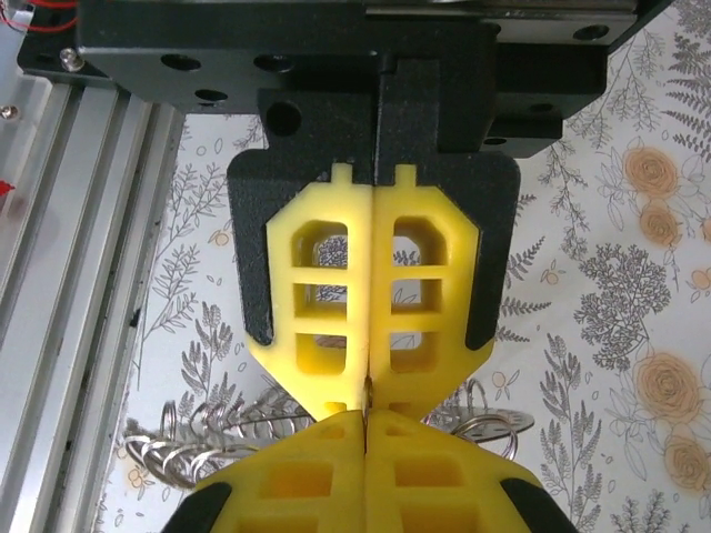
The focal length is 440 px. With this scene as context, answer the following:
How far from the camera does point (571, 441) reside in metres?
0.241

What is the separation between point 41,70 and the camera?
10.68 inches

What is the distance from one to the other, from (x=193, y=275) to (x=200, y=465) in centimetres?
10.2

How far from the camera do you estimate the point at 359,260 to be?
8.1 cm

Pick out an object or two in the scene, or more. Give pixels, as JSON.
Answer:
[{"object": "keyring", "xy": [212, 439]}]

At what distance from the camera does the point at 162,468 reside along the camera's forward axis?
21.8 cm

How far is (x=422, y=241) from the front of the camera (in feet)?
0.301

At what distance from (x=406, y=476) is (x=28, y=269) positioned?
0.262m

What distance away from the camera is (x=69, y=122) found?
274 millimetres

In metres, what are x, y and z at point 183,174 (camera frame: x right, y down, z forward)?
(-0.109, -0.057, 0.269)

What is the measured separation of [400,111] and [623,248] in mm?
266

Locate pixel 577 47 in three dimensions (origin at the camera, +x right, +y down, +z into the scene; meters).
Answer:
(0.045, -0.046, 0.089)

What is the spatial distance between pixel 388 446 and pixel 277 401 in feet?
0.567

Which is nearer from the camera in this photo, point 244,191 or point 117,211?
point 244,191

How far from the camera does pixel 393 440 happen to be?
0.076 m

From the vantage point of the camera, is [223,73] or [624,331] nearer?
[223,73]

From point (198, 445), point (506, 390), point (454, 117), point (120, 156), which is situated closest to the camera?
point (454, 117)

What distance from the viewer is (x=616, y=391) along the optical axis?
9.91 inches
